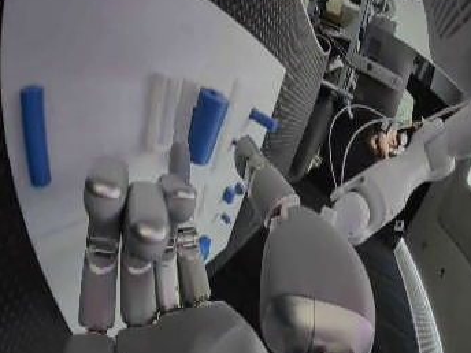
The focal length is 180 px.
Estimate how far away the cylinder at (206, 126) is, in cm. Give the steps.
True size ≈ 2.8 cm
Opposite edges: (191, 122), (220, 131)
Size in the image = √((220 - 191)² + (131 - 122)²) = 30 px
Depth = focal length · true size / size in the image = 180 · 2.8 / 30 = 16.8 cm
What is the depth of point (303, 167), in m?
1.373
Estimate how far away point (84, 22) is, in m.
0.077
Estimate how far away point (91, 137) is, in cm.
11.7
